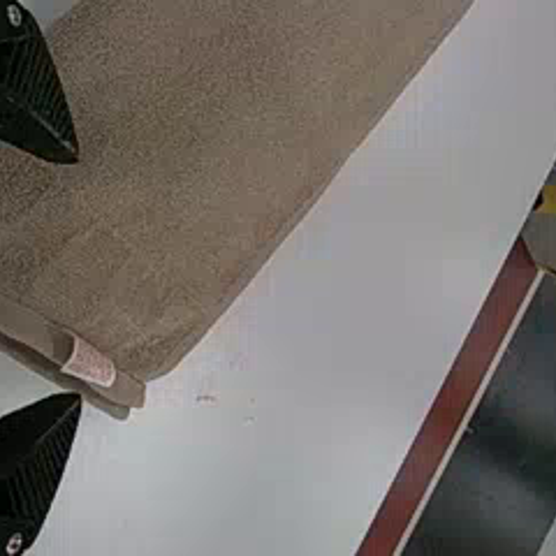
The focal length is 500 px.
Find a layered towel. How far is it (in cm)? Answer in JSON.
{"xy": [86, 260], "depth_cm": 24.1}
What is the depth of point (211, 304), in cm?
29.5
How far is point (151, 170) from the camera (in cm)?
25.2
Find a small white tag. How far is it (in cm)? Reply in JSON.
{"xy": [91, 364], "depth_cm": 23.6}
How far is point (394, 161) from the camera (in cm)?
39.3
